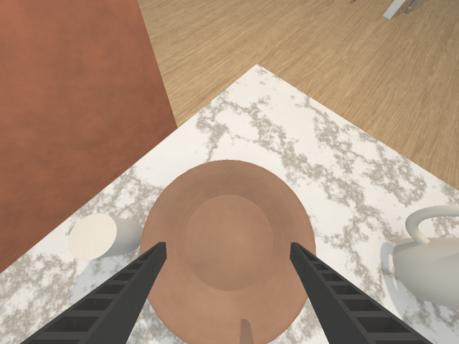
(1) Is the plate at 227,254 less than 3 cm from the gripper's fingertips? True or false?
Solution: False
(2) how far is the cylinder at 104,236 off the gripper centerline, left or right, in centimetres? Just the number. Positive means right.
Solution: -9.6
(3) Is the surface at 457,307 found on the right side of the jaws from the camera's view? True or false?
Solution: True
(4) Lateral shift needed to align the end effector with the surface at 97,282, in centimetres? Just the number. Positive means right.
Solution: -12.8
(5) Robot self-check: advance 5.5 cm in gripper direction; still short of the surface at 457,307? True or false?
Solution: False
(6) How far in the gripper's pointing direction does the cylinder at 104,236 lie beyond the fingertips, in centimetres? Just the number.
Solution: 1.8
